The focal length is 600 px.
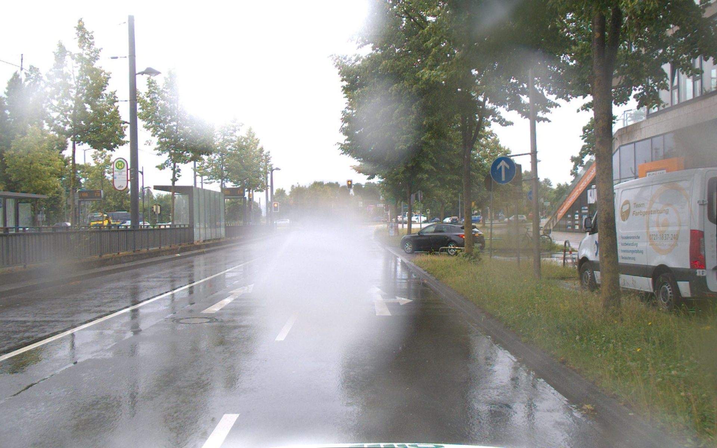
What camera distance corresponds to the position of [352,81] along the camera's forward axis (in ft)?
60.5

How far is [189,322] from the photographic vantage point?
372 inches

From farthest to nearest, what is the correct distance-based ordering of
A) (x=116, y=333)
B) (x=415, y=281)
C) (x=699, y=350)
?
(x=116, y=333)
(x=415, y=281)
(x=699, y=350)

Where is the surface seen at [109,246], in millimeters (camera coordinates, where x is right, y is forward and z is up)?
(-8055, 19081, -786)

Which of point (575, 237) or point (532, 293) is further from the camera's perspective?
point (575, 237)

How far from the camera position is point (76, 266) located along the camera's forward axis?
53.3 ft

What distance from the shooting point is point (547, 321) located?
7.89m

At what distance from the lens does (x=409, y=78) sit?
15.5 metres

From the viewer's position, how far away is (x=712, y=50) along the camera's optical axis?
6.81m

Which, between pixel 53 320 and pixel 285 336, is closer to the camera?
pixel 285 336

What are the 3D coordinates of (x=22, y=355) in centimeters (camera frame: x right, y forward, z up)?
(-406, 717, -153)

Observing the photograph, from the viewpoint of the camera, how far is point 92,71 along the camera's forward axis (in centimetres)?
1808

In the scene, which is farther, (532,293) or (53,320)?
(53,320)

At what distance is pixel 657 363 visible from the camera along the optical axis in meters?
5.63

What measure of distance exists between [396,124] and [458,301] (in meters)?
5.89

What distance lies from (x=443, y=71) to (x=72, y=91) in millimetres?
13400

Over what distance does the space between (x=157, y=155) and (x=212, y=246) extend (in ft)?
22.2

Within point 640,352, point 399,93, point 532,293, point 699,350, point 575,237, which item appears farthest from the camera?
point 399,93

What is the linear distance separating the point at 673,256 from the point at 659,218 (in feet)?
2.56

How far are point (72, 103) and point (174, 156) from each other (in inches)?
387

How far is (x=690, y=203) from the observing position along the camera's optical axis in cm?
954

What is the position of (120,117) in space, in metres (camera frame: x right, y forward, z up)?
(-7.92, 19.60, 3.18)

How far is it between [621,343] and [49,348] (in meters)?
6.83
